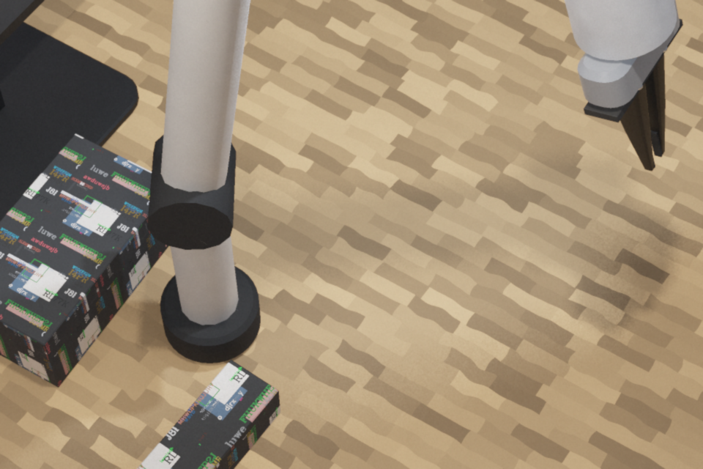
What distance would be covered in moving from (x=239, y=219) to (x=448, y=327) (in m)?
0.19

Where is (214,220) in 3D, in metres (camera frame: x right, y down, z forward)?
(-0.091, -0.009, 1.041)

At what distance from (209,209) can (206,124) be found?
79mm

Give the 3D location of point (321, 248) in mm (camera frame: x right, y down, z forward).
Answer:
(-24, 11, 1253)

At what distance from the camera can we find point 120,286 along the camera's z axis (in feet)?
3.95

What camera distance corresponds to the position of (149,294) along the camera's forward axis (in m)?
1.23

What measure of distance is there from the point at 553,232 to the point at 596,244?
0.04 metres

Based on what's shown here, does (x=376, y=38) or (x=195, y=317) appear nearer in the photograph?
(x=195, y=317)

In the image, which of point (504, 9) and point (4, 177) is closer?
point (4, 177)

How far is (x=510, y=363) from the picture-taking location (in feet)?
3.92

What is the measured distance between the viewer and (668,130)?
51.87 inches

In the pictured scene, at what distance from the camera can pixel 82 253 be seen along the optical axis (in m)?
1.17

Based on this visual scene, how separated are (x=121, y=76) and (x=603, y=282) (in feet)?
1.45

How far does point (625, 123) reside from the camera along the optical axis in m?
1.00

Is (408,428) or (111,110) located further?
(111,110)

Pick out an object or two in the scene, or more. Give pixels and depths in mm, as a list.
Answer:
- box (72, 256): 1171 mm

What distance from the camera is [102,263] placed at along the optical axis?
1.17 meters

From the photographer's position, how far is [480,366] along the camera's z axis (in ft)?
3.92
